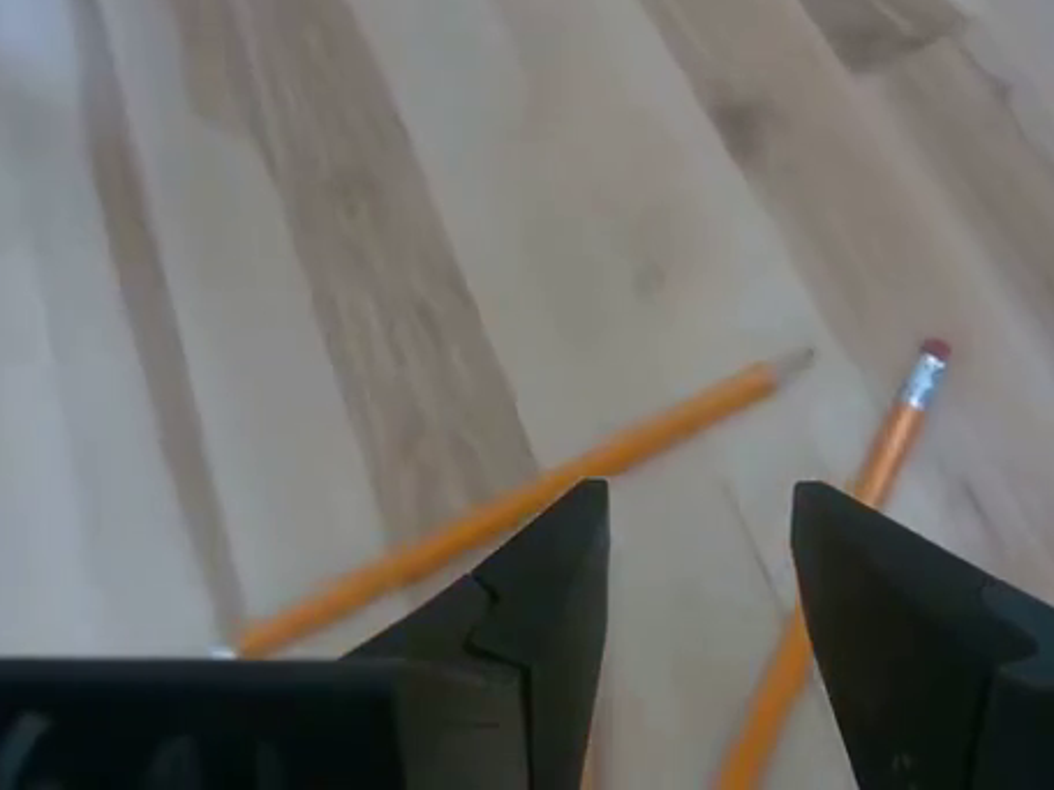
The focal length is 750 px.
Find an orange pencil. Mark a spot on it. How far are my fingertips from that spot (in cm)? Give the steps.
Where the fingertips would meet: at (708, 508), depth ≈ 10.9 cm
Orange pencil: at (646, 440), depth ≈ 19.8 cm
Ahead = object depth − fingertip depth = 19.8 − 10.9 = 8.9 cm
Right of the fingertips ≈ -0.8 cm
Down from the fingertips ≈ -0.3 cm
Distance = √(ahead² + right² + down²) = √(8.9² + (-0.8)² + (-0.3)²) = 8.9 cm
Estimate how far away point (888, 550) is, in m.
0.081
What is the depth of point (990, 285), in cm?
19.9
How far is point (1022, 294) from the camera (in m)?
0.197
